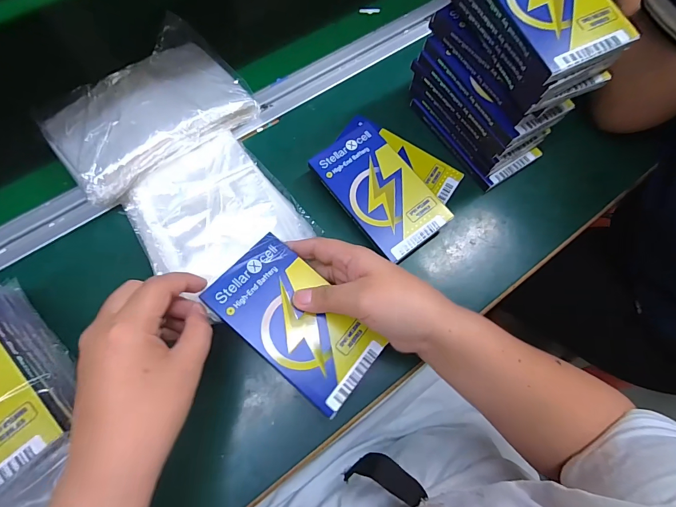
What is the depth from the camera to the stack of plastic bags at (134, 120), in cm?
36.2
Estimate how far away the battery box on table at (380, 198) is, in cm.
35.0
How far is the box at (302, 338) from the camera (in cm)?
27.6
